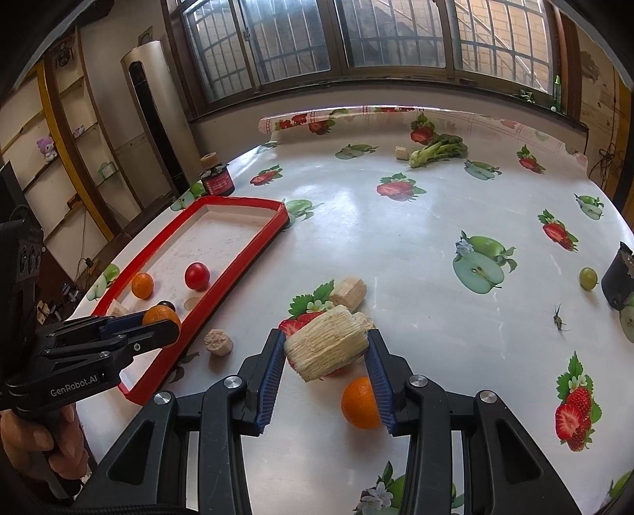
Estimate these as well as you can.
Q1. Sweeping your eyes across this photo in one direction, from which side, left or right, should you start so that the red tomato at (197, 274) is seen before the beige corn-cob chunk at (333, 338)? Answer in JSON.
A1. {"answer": "left"}

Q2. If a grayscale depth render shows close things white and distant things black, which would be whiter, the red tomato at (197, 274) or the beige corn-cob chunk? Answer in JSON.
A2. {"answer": "the beige corn-cob chunk"}

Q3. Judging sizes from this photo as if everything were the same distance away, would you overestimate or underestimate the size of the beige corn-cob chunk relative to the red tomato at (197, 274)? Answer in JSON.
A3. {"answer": "overestimate"}

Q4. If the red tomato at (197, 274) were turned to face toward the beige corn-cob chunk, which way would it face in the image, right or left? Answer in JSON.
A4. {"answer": "right"}

